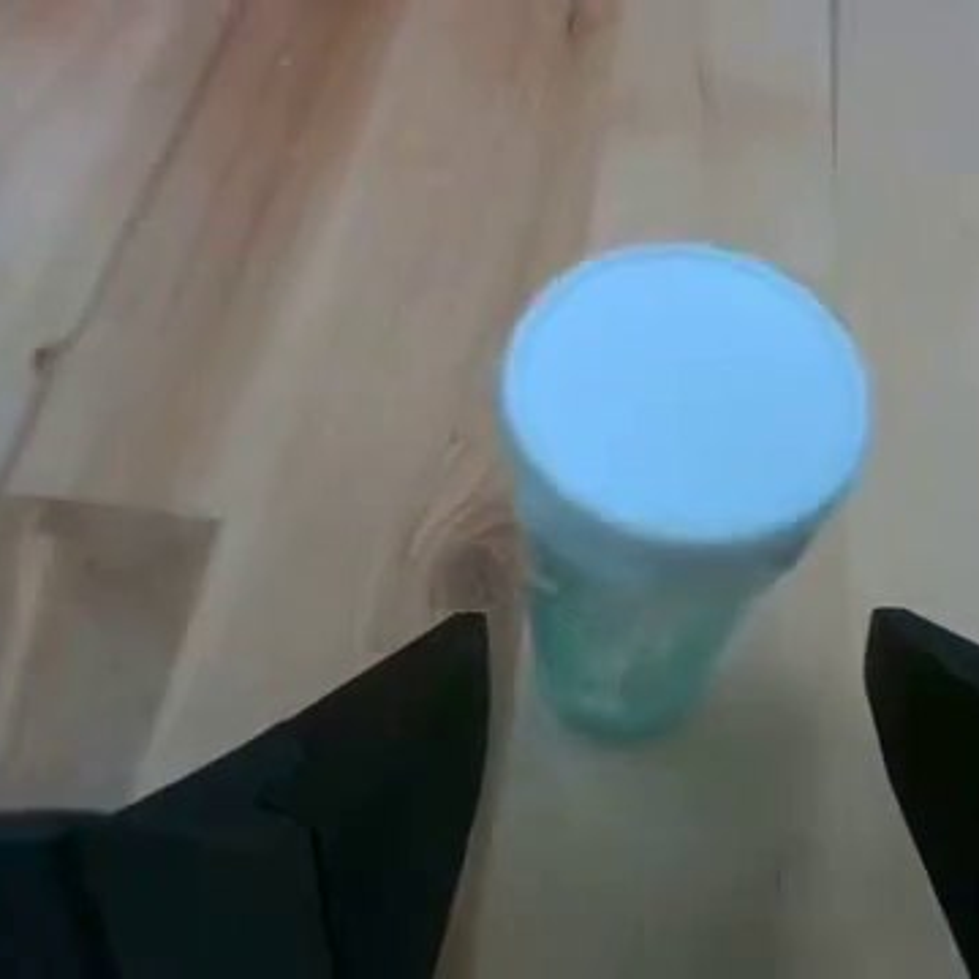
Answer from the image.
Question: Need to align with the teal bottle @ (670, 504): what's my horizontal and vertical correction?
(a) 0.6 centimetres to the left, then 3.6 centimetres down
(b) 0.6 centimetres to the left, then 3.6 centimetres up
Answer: (b) 0.6 centimetres to the left, then 3.6 centimetres up

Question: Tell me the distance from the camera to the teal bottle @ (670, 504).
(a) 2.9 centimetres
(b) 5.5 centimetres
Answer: (b) 5.5 centimetres

